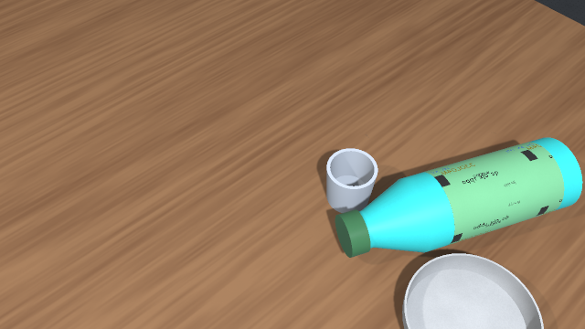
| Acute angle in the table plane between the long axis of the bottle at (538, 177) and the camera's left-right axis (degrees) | 19 |
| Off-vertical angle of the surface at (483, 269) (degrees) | 9 |
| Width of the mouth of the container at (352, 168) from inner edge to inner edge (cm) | 3 |
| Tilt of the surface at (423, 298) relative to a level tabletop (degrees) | 0 |
